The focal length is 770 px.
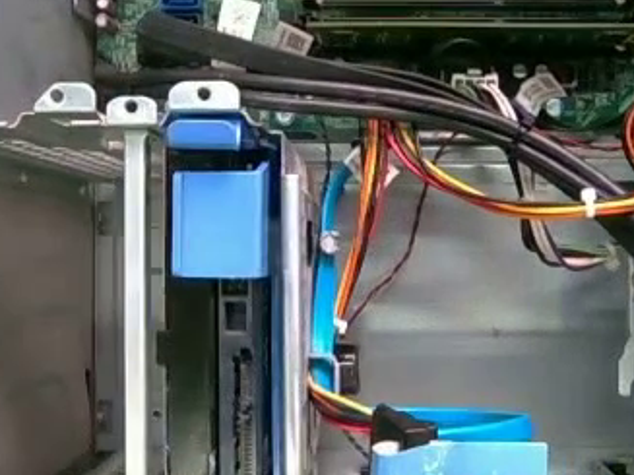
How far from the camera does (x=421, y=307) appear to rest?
1.116ft

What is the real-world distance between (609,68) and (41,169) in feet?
0.762

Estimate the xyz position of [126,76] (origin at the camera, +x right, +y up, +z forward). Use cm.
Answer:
(-6.9, 5.9, 28.9)

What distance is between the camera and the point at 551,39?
0.987 feet

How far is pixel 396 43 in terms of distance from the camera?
1.013 feet

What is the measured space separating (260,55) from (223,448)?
0.432 feet

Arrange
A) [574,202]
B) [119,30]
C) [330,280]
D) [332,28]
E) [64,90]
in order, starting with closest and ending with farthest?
1. [64,90]
2. [574,202]
3. [330,280]
4. [332,28]
5. [119,30]

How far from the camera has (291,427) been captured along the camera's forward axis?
198 millimetres

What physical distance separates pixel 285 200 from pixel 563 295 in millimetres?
184

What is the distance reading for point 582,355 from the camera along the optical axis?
33.5cm

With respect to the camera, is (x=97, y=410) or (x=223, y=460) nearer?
(x=223, y=460)

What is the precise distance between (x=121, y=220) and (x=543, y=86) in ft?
0.628

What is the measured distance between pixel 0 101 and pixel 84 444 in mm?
139

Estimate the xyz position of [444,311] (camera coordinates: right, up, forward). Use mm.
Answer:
(57, -33, 339)

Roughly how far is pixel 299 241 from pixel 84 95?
6.4 cm

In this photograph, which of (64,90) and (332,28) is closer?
(64,90)

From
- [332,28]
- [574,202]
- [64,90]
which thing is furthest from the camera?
[332,28]

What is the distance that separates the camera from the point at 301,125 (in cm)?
32.7

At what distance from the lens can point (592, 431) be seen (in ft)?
1.094

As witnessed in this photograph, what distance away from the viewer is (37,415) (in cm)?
27.5

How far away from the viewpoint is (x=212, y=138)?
0.610 ft

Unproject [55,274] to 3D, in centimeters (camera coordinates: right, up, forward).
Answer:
(-10.0, -1.4, 30.3)

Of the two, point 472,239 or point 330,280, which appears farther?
point 472,239
